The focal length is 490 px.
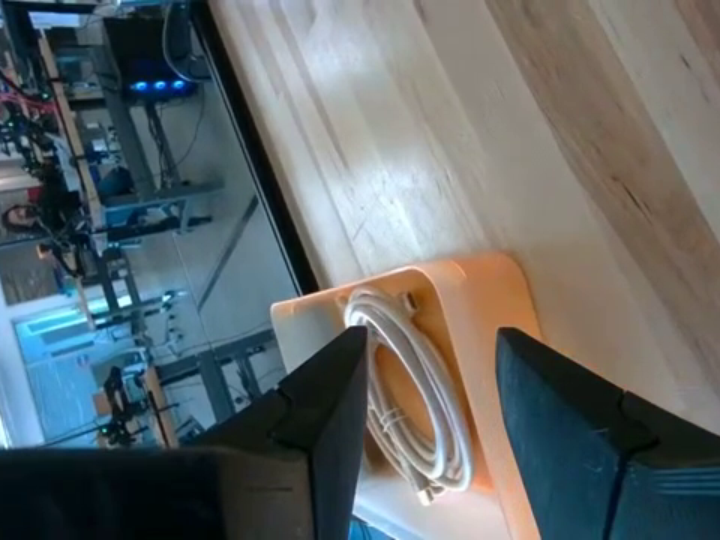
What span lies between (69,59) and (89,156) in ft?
2.156

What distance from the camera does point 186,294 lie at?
3881 mm

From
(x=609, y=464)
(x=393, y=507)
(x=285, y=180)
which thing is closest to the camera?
(x=609, y=464)

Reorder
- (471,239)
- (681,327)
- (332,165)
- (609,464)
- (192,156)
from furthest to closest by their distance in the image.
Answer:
(192,156)
(332,165)
(471,239)
(681,327)
(609,464)

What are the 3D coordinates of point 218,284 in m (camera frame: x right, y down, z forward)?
(-1.049, 0.107, 3.698)

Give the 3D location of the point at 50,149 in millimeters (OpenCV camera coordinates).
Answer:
(-1937, -758, 3160)

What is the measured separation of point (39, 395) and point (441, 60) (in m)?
4.042

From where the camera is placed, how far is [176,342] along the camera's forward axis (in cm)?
382.8

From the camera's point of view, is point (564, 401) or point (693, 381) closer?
point (564, 401)

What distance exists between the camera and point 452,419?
0.861 ft

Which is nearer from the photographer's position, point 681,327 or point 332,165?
point 681,327

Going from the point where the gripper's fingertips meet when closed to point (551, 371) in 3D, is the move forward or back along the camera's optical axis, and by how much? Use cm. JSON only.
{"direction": "back", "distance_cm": 2.8}

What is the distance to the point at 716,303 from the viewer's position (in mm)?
186

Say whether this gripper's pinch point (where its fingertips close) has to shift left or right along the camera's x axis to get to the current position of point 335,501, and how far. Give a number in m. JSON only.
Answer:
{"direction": "left", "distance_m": 0.021}

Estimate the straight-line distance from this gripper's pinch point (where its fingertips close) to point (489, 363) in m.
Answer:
0.137

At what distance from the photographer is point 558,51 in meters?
0.220

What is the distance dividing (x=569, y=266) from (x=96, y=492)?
0.792 ft

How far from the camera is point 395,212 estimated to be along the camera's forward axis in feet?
1.178

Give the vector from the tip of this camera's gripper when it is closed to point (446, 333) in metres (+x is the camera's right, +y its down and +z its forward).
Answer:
(0.036, 0.019, 0.188)

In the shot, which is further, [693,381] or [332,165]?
[332,165]

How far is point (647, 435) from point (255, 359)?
330.0 centimetres

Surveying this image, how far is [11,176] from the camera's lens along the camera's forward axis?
11.329 feet

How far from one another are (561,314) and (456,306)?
0.063 metres

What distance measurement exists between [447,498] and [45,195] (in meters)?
3.492

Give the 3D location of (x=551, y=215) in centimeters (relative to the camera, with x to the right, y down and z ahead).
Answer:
(9.8, -2.8, 24.3)

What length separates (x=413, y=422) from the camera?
0.352 meters

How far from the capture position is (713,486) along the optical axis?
4.3 centimetres
